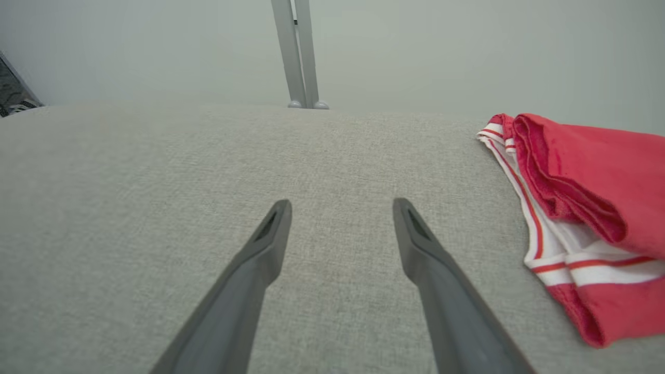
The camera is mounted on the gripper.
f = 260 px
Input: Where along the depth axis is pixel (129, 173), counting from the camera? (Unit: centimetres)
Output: 24 centimetres.
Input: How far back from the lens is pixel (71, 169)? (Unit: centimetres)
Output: 26 centimetres.
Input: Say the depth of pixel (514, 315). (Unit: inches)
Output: 5 inches.
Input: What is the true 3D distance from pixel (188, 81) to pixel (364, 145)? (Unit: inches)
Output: 26 inches.
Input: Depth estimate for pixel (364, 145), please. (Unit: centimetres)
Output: 26 centimetres.
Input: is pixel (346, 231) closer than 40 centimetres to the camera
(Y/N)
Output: Y.
